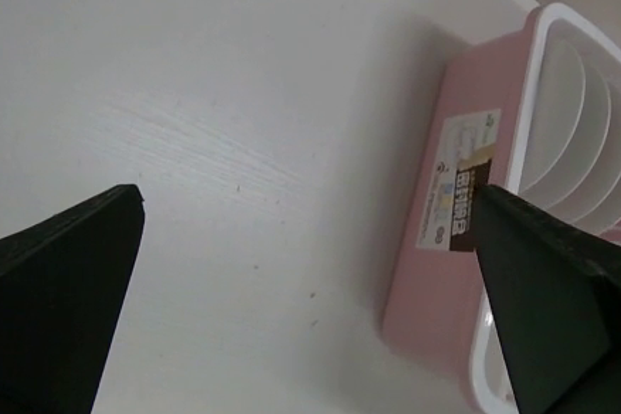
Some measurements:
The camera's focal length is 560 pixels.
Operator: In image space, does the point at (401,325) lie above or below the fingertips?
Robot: The point at (401,325) appears below the fingertips in the image.
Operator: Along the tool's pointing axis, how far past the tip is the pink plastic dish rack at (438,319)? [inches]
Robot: Still 4.2 inches.
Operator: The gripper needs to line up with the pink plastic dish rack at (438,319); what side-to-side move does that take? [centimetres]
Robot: For the pink plastic dish rack at (438,319): 11.1 centimetres right.
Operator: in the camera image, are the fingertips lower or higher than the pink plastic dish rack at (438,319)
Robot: The fingertips are higher in the camera image.
